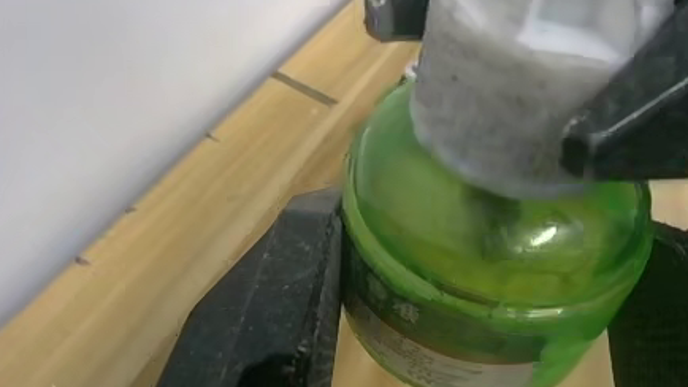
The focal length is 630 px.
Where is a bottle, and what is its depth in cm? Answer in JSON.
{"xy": [482, 294], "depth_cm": 7.0}
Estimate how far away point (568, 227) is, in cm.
6.9
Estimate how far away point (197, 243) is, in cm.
30.1
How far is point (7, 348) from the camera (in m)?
0.246
